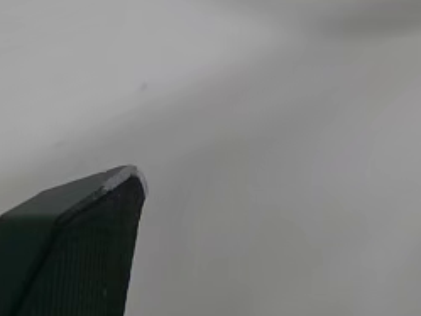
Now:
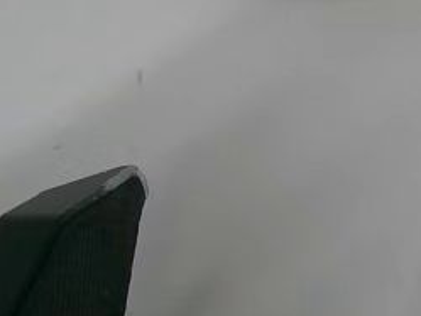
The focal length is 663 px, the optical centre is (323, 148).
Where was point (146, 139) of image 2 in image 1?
[141, 153]
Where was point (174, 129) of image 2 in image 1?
[170, 147]
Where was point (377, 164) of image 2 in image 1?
[356, 206]
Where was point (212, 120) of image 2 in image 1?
[206, 143]
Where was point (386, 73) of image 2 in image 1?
[380, 118]
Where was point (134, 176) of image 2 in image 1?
on the gripper
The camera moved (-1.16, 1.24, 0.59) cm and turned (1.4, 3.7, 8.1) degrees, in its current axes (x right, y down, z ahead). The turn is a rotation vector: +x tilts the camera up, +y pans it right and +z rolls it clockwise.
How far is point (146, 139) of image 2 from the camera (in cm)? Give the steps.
In image 1: (141, 153)
Lens distortion: small
Without the rotation = (141, 153) rotated by (-1.4, -3.7, -8.1) degrees = (98, 199)
Disparity in y = 199 - 139 = 60 px
Pixels from centre = 199 - 148 = 51 px
Depth = (focal length · move down - pixels from centre · move ahead) / disparity = (663 · 1.24 - 51 · 0.59) / 60 = (822.12 - 30.09) / 60 = 792.03 / 60 = 13.2 cm
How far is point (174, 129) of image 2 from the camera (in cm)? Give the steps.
In image 1: (170, 147)
Lens distortion: small
Without the rotation = (170, 147) rotated by (-1.4, -3.7, -8.1) degrees = (127, 188)
Disparity in y = 188 - 129 = 59 px
Pixels from centre = 188 - 148 = 40 px
Depth = (focal length · move down - pixels from centre · move ahead) / disparity = (663 · 1.24 - 40 · 0.59) / 59 = (822.12 - 23.6) / 59 = 798.52 / 59 = 13.5 cm
